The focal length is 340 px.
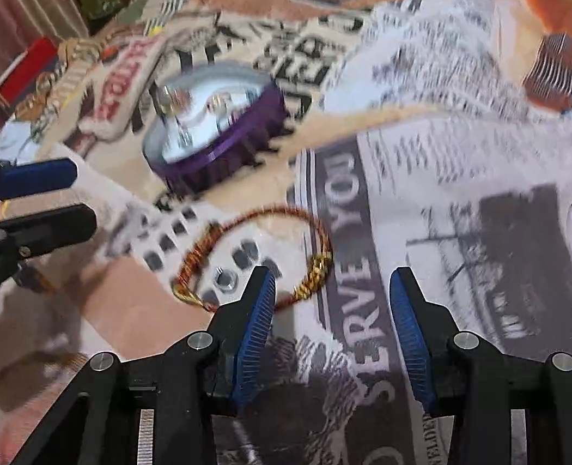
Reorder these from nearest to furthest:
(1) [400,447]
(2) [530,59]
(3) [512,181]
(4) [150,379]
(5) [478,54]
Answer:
(4) [150,379] → (1) [400,447] → (3) [512,181] → (5) [478,54] → (2) [530,59]

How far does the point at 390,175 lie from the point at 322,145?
4.6cm

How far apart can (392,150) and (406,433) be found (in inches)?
5.16

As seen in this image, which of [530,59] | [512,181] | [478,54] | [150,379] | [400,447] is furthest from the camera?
[530,59]

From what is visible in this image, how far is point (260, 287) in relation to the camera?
111mm

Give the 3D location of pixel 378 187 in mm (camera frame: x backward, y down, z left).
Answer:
(-153, -21, -43)

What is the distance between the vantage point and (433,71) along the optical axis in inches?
7.63

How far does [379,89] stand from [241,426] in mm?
219

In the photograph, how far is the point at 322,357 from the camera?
0.407ft

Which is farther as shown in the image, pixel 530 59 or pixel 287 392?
pixel 530 59

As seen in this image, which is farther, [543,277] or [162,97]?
[162,97]

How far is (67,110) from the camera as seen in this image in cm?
32.9

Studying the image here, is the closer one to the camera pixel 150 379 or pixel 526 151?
pixel 150 379

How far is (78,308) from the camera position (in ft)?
0.490

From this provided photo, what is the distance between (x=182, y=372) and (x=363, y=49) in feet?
0.882

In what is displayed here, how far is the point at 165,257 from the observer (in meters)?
0.160

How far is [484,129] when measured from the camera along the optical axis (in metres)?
0.165

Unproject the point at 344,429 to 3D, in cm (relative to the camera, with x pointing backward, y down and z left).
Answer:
(-10.7, 7.3, -1.9)

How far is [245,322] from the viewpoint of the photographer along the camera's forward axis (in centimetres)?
9.4

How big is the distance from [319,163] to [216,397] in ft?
0.420

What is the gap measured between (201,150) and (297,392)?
0.471 feet

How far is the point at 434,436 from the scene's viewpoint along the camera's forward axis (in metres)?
0.102

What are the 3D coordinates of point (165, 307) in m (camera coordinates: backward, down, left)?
(-0.145, 0.035, 0.055)
